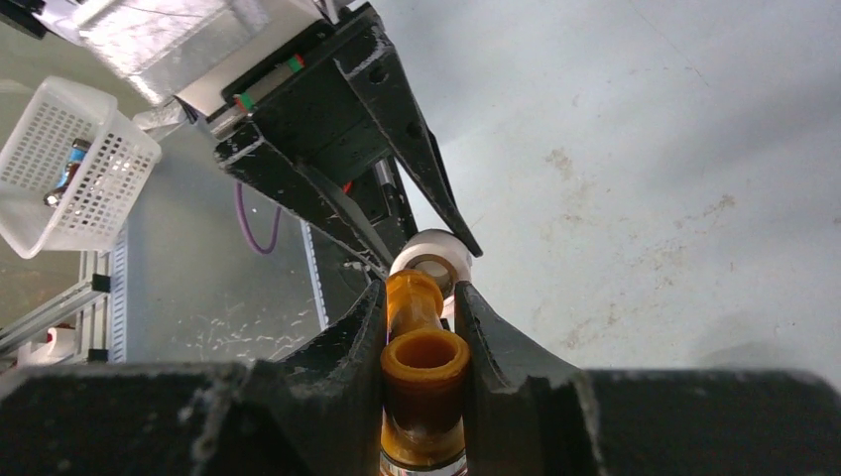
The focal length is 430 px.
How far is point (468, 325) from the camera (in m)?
0.103
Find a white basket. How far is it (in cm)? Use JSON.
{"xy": [71, 111], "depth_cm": 80.7}
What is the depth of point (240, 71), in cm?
16.0
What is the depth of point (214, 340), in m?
0.545
